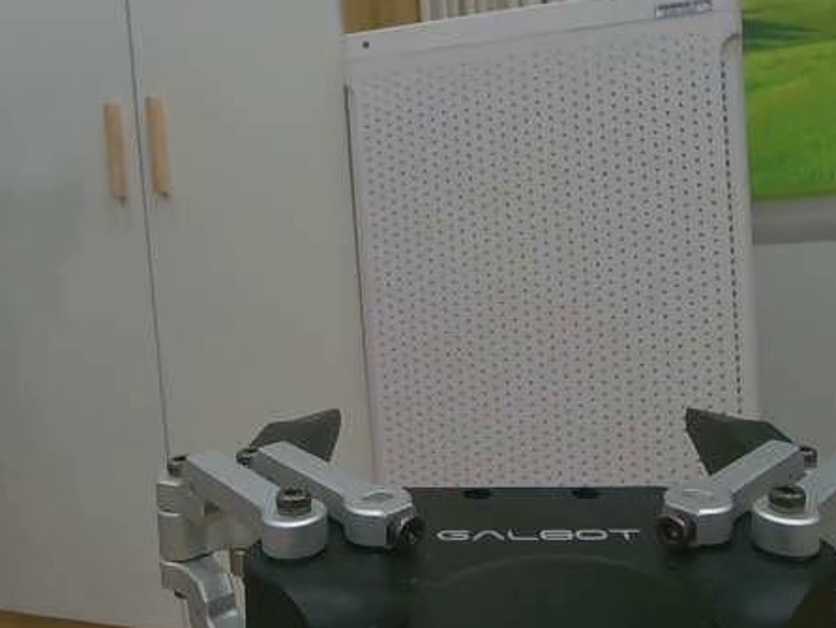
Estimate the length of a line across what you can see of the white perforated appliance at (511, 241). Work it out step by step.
Real size ≈ 53.2 cm
Opposite edges: (360, 249), (748, 229)
Size in pixels = √((748 - 360)² + (249 - 229)²) = 389 px
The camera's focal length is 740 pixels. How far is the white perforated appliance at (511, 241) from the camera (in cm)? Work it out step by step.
Depth = focal length × real size / size in pixels = 740 × 53.2 / 389 = 101.2 cm
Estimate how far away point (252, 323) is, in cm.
118.7
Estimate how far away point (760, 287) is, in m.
1.421
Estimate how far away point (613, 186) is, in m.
0.963
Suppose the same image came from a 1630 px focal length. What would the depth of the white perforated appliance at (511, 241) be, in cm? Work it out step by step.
Depth = focal length × real size / size in pixels = 1630 × 53.2 / 389 = 222.9 cm
